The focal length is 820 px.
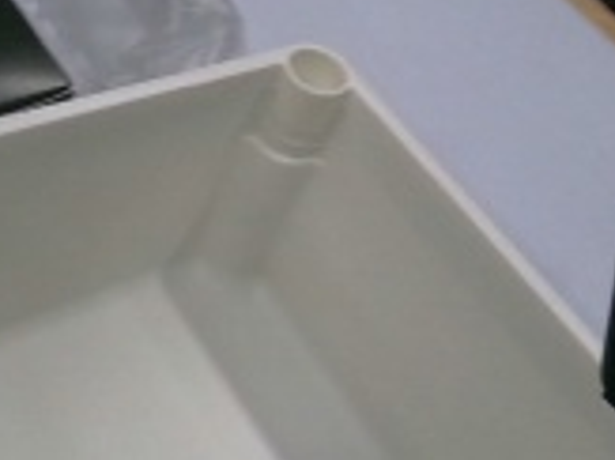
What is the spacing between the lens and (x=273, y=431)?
235 millimetres

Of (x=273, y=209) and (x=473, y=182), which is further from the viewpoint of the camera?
(x=473, y=182)

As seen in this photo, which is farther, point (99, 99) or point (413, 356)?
point (413, 356)

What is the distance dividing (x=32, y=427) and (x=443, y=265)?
0.370 feet

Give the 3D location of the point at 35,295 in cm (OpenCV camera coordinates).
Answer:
(-7.4, 1.8, 21.8)

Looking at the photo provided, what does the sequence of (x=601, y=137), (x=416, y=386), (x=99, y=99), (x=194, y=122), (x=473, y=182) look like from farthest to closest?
(x=601, y=137) > (x=473, y=182) > (x=416, y=386) > (x=194, y=122) > (x=99, y=99)

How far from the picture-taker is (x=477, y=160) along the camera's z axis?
0.346 metres

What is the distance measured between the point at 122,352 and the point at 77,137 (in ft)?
0.255

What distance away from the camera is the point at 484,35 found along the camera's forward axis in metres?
0.404

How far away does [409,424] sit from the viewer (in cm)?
23.0

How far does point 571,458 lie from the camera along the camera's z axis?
0.643 ft

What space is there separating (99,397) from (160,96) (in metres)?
0.088

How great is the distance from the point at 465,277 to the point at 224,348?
0.079 m

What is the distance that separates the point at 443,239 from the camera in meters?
0.205

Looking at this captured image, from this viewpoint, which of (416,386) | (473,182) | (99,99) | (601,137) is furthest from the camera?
(601,137)

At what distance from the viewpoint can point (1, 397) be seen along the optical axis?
0.210 m

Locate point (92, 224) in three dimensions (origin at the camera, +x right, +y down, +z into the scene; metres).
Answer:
(-0.056, -0.001, 0.209)

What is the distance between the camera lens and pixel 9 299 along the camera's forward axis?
21.2 centimetres

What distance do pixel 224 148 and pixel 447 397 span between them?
8.7 cm

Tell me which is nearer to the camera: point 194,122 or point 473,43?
point 194,122

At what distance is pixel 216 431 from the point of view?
22.9 centimetres

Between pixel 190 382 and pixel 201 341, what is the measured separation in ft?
0.046

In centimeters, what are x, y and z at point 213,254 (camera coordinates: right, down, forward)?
(-2.9, 0.7, 25.0)
